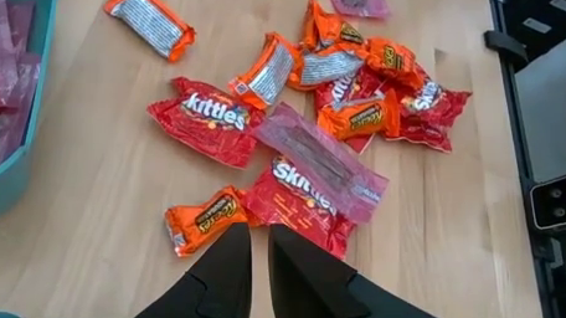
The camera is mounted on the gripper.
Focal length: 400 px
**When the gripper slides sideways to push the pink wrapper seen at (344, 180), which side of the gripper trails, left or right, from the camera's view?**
Left.

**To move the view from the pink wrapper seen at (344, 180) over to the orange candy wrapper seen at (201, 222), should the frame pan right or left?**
Left.

